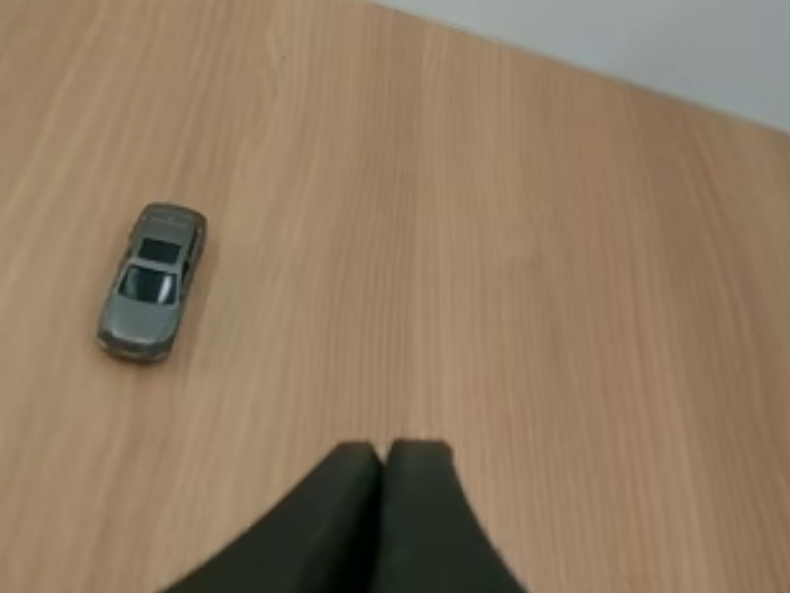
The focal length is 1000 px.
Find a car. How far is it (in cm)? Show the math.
Location: (152, 282)
Edge pixels: (118, 271), (188, 295)
Span in pixels = sqrt((188 - 118)^2 + (295 - 271)^2) = 74 px
True span ≈ 2.6 cm
Distance from the camera = focal length * true span / span in pixels = 1000 * 2.6 / 74 = 35.1 cm
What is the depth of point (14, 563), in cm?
29.3
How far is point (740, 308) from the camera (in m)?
0.509
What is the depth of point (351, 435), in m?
0.369
